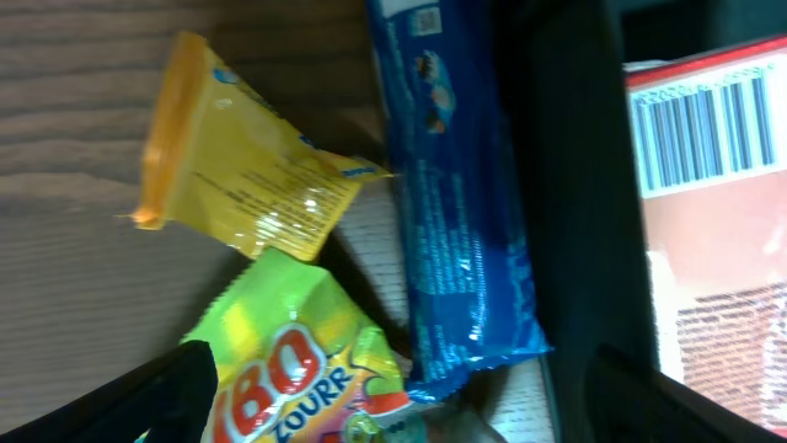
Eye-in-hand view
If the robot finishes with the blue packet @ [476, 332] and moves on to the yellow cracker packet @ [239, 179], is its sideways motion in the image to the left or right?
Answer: Left
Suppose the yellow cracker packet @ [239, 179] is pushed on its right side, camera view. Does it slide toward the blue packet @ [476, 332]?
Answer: No
